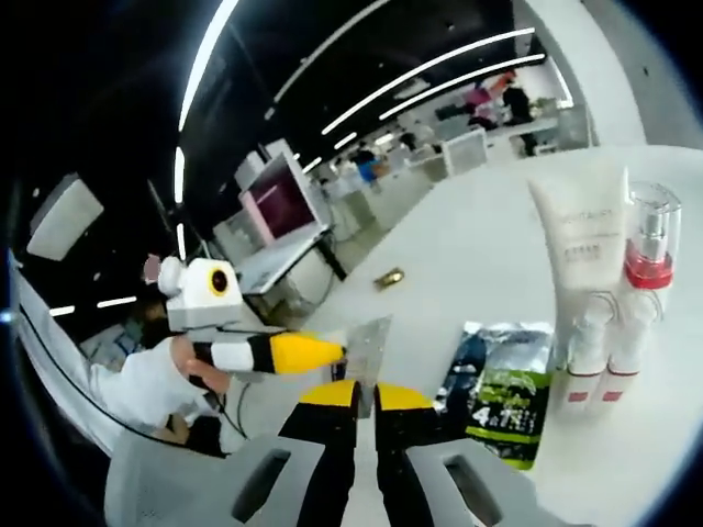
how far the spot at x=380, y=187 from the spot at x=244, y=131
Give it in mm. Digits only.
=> 2323
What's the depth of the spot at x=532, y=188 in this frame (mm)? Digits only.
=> 88
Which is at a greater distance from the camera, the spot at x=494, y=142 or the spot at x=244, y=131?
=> spot at x=494, y=142
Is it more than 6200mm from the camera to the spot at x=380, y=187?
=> no
